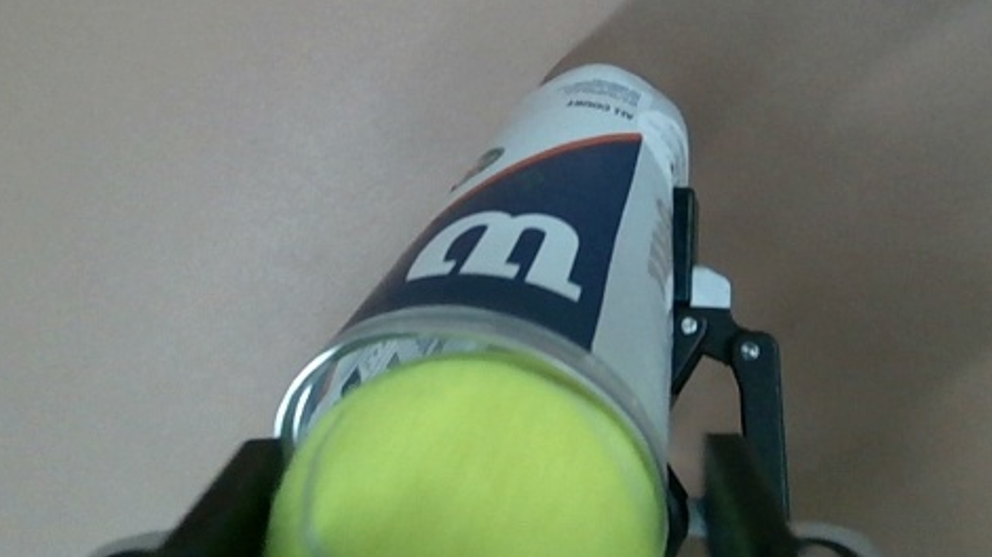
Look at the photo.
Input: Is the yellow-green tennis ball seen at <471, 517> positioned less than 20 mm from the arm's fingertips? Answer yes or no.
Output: No
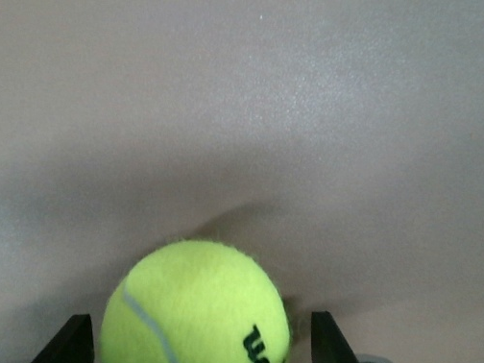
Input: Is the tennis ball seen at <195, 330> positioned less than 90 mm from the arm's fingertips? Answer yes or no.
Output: Yes
